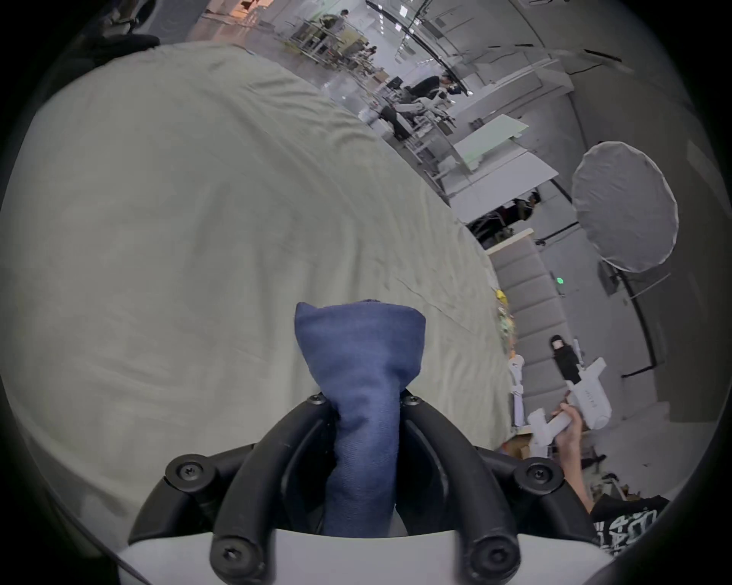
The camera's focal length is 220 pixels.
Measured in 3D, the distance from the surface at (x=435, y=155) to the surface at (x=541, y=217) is 4.93 metres.
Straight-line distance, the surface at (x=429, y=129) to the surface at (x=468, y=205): 1.89 metres.
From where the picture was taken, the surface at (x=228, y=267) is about 0.20 metres away.
